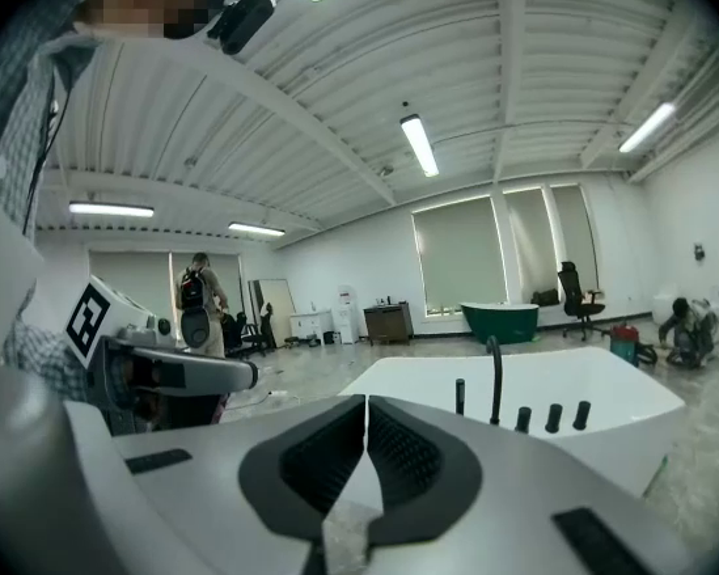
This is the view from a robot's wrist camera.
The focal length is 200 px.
**Question:** The point at <392, 335> to the point at <356, 159>, how far? Answer in m. Answer in JSON.
**Answer:** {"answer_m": 3.06}

**Question:** Determine whether the point at <240, 201> or the point at <356, 159> is closer to the camera. Answer in JSON.
**Answer:** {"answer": "point at <356, 159>"}

**Question:** The point at <392, 335> is how far from the camera? Answer in m. Answer in JSON.
**Answer:** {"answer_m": 3.70}

**Question:** Give me the range from the camera to the point at <232, 315>. Answer in m. Answer in JSON.
**Answer:** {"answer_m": 4.68}

**Question:** From this vantage point, how far off is the point at <524, 153>? Answer in m. Answer in JSON.
**Answer:** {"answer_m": 2.32}

**Question:** what depth is the point at <355, 161> at
Answer in m. Answer in JSON.
**Answer:** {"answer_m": 2.45}

**Question:** what is distance between the point at <240, 201> and the point at <355, 161>
Answer in m. Answer in JSON.
**Answer:** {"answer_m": 2.09}

